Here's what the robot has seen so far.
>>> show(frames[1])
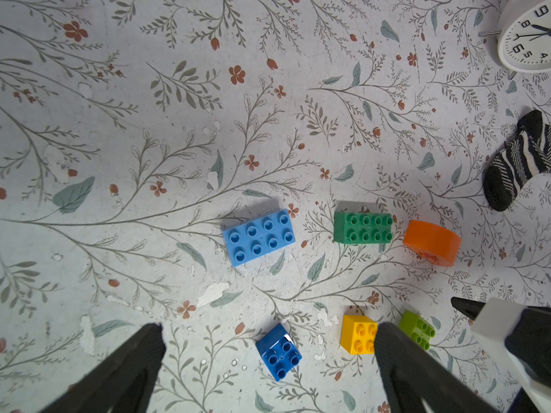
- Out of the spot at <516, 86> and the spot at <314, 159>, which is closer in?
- The spot at <314, 159>
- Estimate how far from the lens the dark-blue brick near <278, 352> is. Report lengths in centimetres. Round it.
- Approximately 22 cm
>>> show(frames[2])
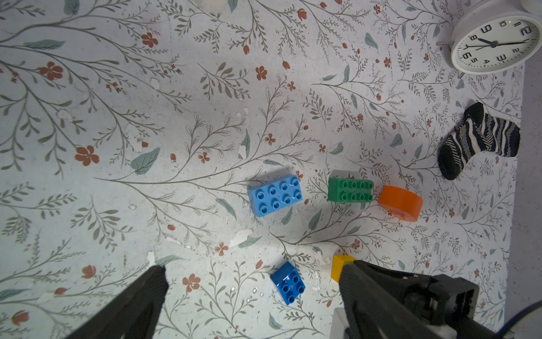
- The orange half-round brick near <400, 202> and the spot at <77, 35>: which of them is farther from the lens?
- The orange half-round brick near <400, 202>
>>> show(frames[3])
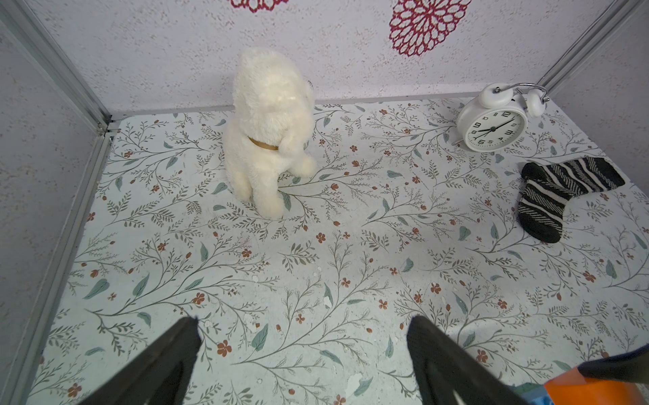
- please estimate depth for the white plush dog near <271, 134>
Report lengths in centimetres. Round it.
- Approximately 29 cm
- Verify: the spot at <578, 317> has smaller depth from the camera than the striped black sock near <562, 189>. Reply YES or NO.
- YES
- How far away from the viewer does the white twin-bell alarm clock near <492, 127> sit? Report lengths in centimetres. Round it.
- Approximately 45 cm
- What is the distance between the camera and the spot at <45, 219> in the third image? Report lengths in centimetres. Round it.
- Approximately 39 cm
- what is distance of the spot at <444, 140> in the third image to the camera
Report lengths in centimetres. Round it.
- Approximately 52 cm
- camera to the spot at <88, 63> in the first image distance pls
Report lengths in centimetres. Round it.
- Approximately 18 cm
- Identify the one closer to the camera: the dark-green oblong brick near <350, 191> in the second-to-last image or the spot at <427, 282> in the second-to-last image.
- The spot at <427, 282> in the second-to-last image
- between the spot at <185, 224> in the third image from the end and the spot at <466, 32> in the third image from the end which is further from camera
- The spot at <466, 32> in the third image from the end
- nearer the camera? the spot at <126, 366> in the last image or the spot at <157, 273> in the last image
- The spot at <126, 366> in the last image
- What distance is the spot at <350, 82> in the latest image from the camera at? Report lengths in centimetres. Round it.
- Approximately 56 cm
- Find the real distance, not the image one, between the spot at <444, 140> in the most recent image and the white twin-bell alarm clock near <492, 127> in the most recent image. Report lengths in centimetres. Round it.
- Approximately 9 cm
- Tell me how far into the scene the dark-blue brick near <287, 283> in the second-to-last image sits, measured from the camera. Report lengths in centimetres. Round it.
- Approximately 23 cm
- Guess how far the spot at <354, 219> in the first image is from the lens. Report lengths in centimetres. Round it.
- Approximately 25 cm
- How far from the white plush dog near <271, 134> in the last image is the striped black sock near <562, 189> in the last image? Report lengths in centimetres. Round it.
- Approximately 60 cm
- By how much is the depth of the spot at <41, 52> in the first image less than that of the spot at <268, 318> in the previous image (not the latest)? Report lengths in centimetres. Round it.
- 7 cm
